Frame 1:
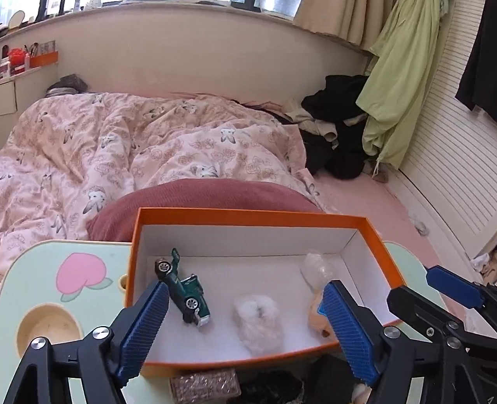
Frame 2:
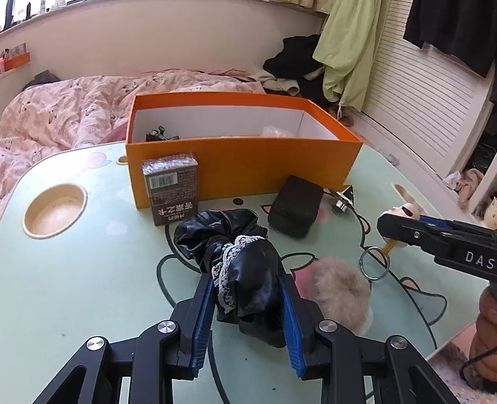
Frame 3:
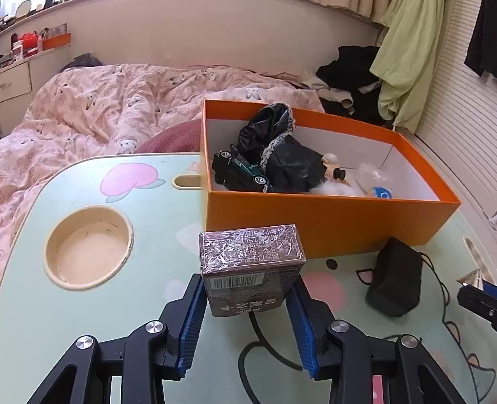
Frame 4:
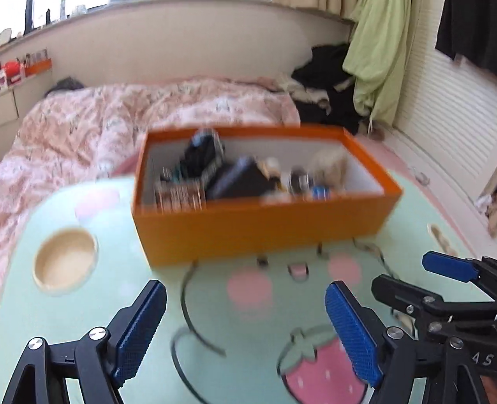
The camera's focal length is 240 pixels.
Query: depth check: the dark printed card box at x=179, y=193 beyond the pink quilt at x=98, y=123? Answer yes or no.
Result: No
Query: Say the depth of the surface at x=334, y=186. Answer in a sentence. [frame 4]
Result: The estimated depth of the surface at x=334, y=186 from the camera is 257 millimeters.
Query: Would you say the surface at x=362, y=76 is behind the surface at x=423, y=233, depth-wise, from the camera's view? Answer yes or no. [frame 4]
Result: Yes
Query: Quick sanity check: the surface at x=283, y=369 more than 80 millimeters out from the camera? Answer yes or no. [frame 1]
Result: Yes
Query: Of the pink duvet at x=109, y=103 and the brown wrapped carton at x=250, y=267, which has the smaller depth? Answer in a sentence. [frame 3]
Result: For the pink duvet at x=109, y=103 versus the brown wrapped carton at x=250, y=267, closer to the camera is the brown wrapped carton.
